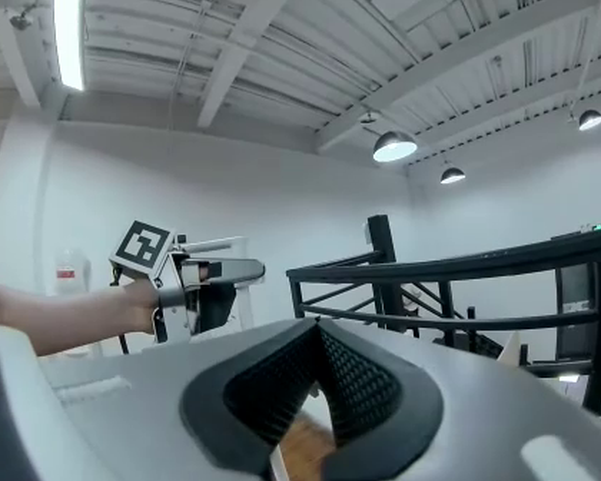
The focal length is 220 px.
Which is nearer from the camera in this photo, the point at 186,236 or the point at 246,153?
the point at 186,236

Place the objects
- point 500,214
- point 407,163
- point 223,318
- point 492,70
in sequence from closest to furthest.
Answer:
point 223,318, point 492,70, point 500,214, point 407,163

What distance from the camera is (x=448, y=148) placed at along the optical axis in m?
4.324

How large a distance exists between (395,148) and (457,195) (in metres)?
3.698

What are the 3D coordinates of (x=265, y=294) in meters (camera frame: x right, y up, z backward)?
(-0.436, -0.667, -2.672)

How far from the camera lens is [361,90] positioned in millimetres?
2335

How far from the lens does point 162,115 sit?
79.47 inches

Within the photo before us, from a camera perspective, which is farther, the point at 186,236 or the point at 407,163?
the point at 407,163

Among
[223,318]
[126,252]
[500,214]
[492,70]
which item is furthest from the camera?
[500,214]

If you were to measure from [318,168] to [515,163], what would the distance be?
445.6 cm

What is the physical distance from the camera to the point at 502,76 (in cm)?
177.0

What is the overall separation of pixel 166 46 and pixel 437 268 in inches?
101.41

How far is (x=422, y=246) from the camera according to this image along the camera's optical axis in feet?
17.355

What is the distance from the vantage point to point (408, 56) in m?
1.705

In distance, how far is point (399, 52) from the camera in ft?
5.443

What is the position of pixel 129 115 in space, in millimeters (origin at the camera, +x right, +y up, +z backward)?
(-1912, 1291, -1807)

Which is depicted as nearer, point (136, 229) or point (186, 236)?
point (136, 229)

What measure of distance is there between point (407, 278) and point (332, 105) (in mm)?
2767

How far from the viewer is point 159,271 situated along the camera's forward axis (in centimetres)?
22.4

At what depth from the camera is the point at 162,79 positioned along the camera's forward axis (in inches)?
66.70

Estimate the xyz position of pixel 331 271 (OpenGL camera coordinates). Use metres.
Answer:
(0.154, -0.158, -1.085)

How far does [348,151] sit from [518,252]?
12.680 feet

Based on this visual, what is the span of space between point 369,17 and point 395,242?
13.587 ft
